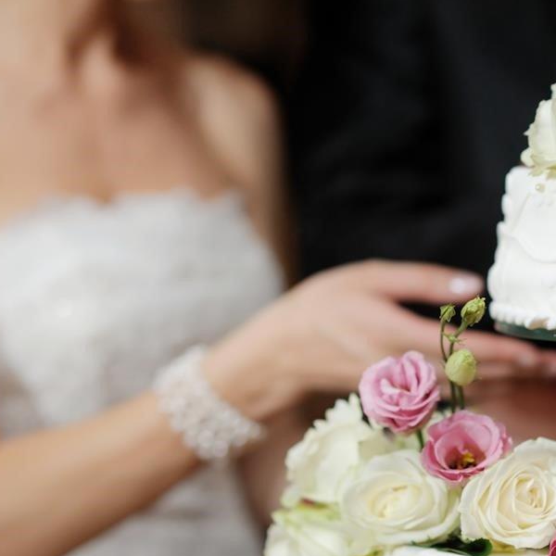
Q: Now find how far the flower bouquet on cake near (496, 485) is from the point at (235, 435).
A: 36.8cm or so.
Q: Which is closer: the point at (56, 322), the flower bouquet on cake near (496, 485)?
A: Should be the flower bouquet on cake near (496, 485).
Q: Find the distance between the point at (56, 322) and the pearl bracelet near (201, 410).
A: Roughly 12.6cm in a straight line.
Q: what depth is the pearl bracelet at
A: Roughly 114.4cm from the viewpoint.
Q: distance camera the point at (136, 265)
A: About 122.3cm.
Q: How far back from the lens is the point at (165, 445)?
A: It's roughly 113.4cm from the lens.
